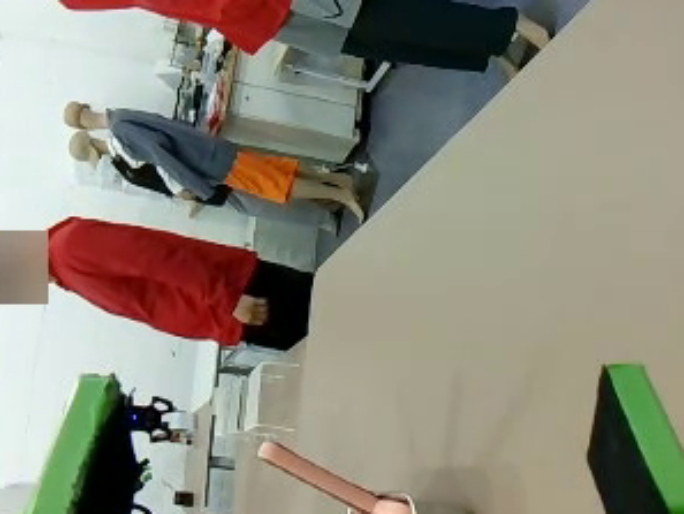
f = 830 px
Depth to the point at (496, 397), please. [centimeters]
Looks like 64.0 centimeters.
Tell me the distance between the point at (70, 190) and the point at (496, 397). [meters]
Somewhere around 4.819 meters.
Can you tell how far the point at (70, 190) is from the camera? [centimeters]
The point at (70, 190) sits about 506.6 centimeters away.
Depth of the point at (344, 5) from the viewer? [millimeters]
The depth is 2429 millimeters.
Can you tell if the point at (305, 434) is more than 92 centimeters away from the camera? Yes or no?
Yes.
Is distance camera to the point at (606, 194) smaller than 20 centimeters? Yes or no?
No.
